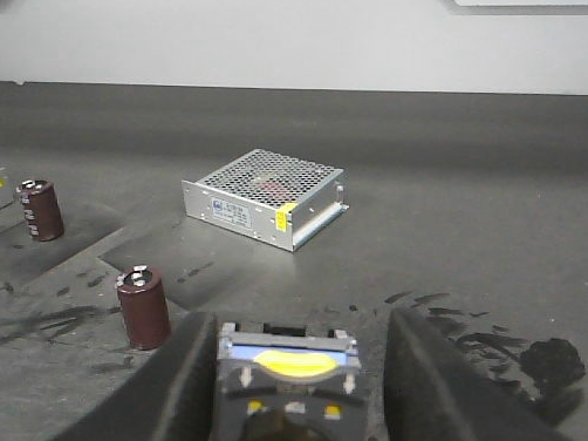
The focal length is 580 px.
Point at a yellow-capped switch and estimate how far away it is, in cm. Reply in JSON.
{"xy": [288, 382], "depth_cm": 9.9}
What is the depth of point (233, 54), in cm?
93.0
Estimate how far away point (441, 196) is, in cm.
59.4
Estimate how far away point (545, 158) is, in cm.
66.6
